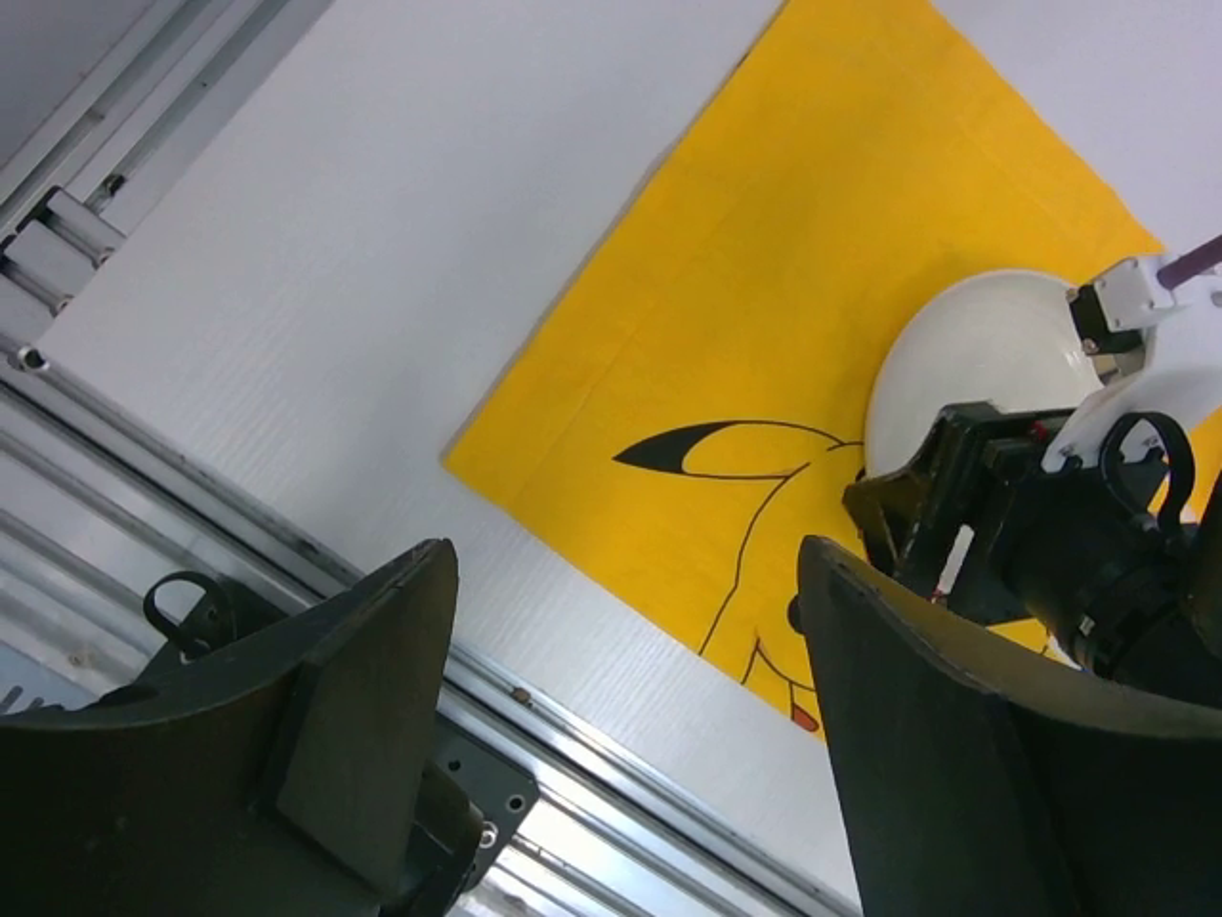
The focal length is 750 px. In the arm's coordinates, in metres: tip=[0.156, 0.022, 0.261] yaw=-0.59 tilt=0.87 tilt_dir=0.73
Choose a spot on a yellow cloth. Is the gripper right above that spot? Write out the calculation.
Yellow cloth: pixel (863, 170)
Spot straight below the gripper: (501, 479)
Offset right in the picture ≈ 0.208 m
Offset up in the picture ≈ 0.174 m
Picture right, in the arm's axes = (cos(yaw), sin(yaw)) = (cos(-0.59), sin(-0.59)) = (0.831, -0.556)
Picture up, in the arm's axes = (-sin(yaw), cos(yaw)) = (0.556, 0.831)
Move = offset right * picture right + offset up * picture up = 0.208 * (0.831, -0.556) + 0.174 * (0.556, 0.831) = (0.270, 0.029) m
New position = tip + move = (0.156, 0.022) + (0.270, 0.029) = (0.426, 0.051) m
Distance to move = sqrt(0.270^2 + 0.029^2) = 0.272 m
Lined up (within 0.02 m)? 0.272 >= 0.02, so no
